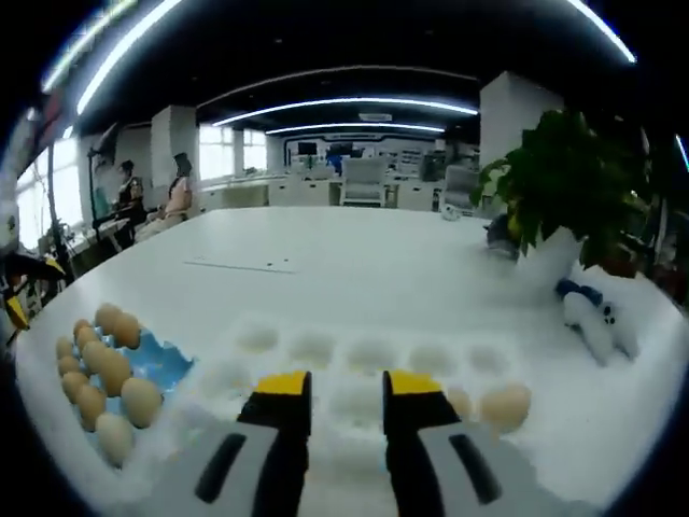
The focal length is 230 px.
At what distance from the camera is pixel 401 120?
5.167 m

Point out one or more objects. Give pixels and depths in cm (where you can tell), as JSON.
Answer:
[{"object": "blue egg tray", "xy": [162, 366]}, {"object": "potted plant", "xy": [565, 183]}, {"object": "white tray", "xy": [366, 355], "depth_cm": 17.4}]

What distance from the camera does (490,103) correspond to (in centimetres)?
218.4

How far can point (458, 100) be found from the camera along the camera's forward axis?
3.290 m

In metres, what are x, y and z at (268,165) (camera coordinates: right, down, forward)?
(-2.259, -2.899, 5.750)

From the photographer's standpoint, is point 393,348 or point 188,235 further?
point 188,235

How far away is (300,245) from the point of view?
500 millimetres

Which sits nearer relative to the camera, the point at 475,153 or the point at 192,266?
the point at 192,266

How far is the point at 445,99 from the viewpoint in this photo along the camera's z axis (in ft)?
11.137

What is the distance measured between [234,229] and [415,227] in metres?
0.549

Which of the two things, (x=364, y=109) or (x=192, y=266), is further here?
(x=364, y=109)

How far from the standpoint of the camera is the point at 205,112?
3.478 meters

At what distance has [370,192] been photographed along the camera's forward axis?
7.660ft

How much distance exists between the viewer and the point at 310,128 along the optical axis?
541.4cm

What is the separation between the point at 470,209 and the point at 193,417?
2.678m

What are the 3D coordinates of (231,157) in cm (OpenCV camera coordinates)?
(-308.8, -290.9, 498.2)

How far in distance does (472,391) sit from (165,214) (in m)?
2.485

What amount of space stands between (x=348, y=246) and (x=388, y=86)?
440.7 cm
